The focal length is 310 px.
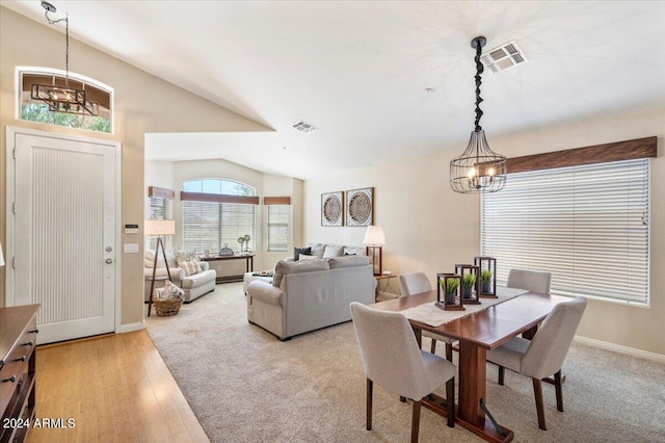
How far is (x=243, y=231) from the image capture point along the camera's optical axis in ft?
26.8

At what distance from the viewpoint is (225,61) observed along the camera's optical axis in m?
3.53

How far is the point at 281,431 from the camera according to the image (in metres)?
2.10

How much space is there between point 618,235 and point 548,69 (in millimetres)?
2058

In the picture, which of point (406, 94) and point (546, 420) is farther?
point (406, 94)

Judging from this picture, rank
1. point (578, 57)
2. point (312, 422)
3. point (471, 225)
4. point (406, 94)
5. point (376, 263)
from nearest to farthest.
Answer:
point (312, 422) → point (578, 57) → point (406, 94) → point (471, 225) → point (376, 263)

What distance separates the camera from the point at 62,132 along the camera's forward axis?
355 centimetres

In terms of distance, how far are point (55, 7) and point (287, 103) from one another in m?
2.55

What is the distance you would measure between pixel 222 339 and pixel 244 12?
138 inches

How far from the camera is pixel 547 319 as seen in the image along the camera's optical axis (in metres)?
2.01

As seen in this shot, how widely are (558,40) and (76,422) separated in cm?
463

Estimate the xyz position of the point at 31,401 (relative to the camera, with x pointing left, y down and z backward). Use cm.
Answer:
(211, 126, -214)

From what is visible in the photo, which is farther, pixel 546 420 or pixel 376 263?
pixel 376 263

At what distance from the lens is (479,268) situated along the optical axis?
8.70 feet

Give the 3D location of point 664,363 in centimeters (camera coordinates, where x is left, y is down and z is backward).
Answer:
(-336, 144, -309)

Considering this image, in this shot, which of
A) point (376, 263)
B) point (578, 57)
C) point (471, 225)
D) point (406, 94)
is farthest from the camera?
point (376, 263)

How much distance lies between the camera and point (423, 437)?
2.04 metres

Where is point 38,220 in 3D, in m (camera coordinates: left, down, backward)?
(3.26, -0.01, -3.40)

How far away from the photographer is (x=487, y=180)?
3359 mm

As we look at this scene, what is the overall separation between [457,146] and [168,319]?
508cm

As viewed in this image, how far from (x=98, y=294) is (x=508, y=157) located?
18.5 feet

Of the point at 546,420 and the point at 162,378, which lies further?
the point at 162,378

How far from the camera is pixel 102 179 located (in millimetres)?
3748
